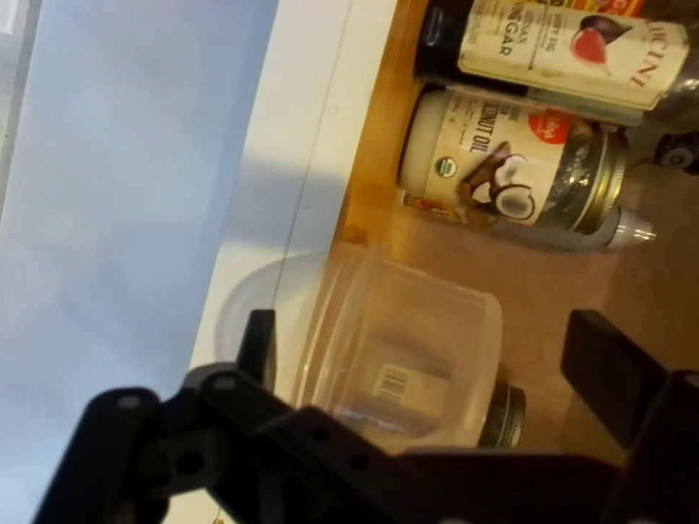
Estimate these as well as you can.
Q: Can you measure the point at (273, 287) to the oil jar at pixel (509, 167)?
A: 0.190 meters
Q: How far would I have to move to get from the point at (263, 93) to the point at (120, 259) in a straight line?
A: 0.427 meters
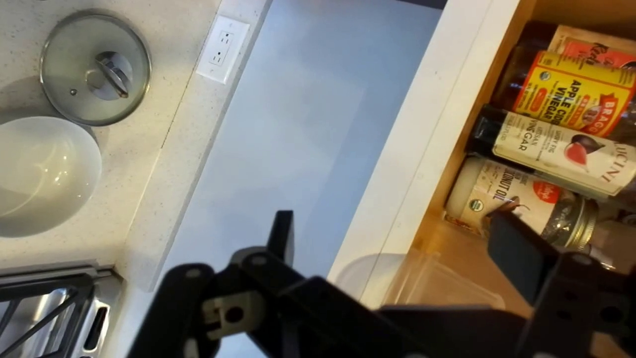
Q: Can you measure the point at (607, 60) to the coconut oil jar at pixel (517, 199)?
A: 0.169 meters
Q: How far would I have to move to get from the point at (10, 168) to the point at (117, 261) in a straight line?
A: 0.316 meters
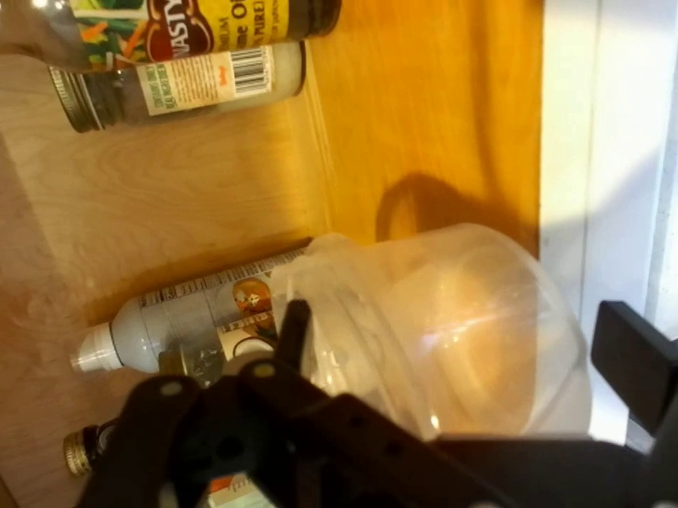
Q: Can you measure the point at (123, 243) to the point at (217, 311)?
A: 0.092 meters
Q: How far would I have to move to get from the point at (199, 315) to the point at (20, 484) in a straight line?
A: 0.224 meters
